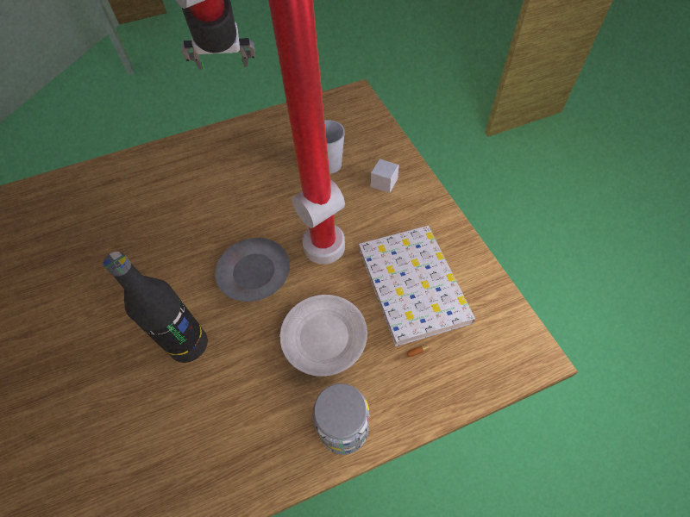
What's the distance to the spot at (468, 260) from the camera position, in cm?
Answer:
93.7
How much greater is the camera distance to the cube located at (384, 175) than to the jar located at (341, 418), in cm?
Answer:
36.2
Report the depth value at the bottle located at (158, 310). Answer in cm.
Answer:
68.1
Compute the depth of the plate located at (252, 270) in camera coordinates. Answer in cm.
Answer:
94.0
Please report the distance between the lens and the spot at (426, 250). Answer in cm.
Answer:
92.7
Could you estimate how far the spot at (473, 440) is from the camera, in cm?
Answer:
145.3
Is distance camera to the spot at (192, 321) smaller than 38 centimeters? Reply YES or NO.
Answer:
NO.
